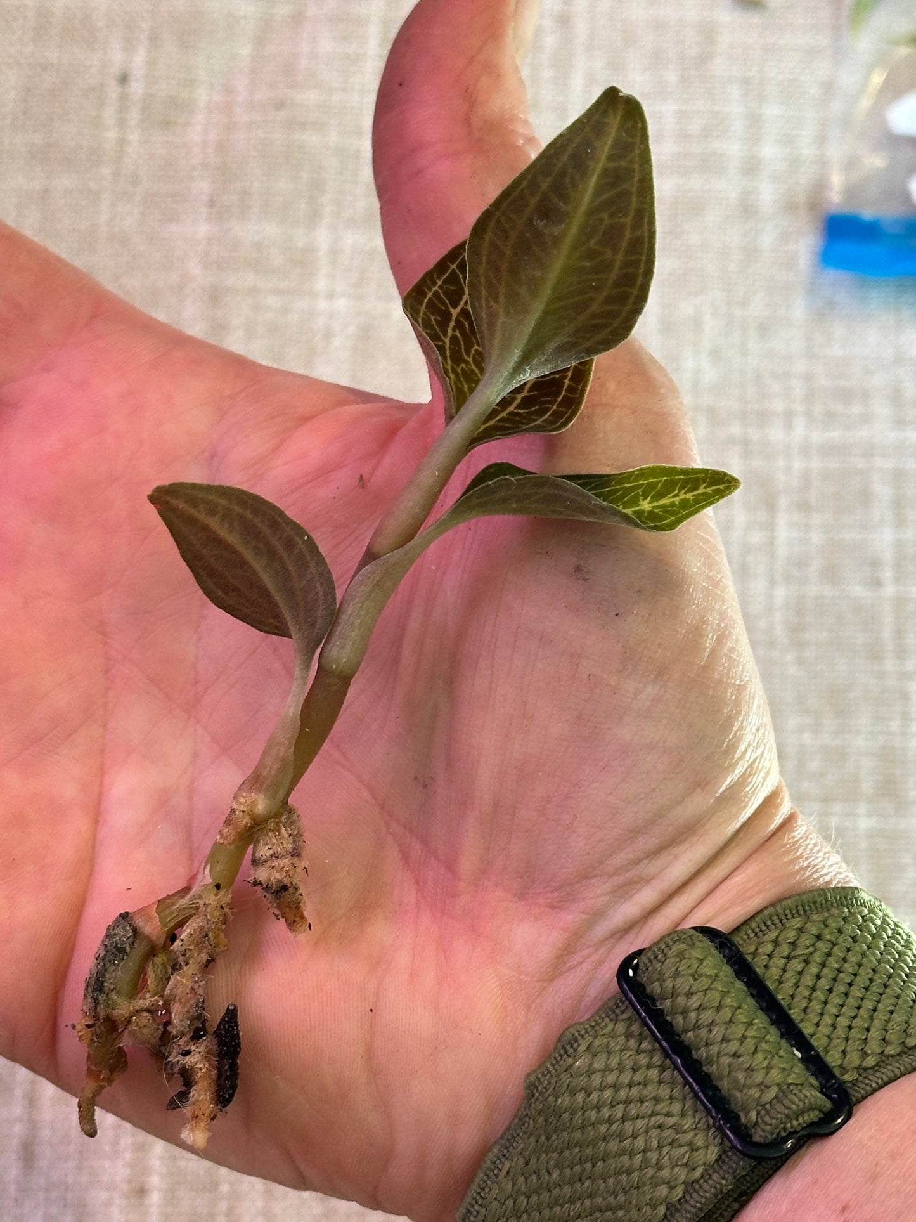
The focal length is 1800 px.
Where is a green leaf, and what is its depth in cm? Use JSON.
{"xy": [566, 248], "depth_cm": 19.3}
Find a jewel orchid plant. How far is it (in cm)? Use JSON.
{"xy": [287, 588], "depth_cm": 19.7}
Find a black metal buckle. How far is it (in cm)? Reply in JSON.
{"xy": [702, 1077], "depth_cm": 19.8}
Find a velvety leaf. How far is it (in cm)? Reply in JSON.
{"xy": [539, 502], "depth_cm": 20.0}
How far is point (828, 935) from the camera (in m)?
0.206
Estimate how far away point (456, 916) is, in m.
0.217
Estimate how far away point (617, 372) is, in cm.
22.2
